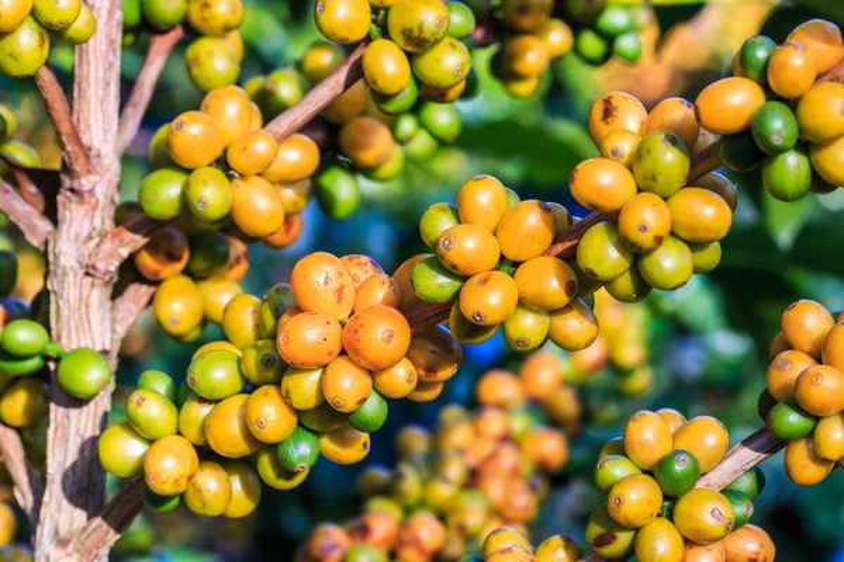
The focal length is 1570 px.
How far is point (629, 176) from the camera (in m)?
0.34
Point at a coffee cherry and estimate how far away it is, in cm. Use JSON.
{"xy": [729, 104], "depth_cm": 32.7}
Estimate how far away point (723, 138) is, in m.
0.34
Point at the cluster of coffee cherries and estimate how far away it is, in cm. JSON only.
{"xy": [277, 388], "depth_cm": 36.5}
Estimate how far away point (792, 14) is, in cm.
54.2
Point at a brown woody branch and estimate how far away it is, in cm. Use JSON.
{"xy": [145, 86], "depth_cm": 45.1}
